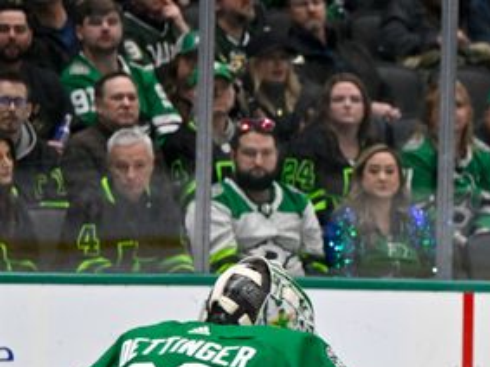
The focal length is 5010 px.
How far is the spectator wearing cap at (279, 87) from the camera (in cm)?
1646.9
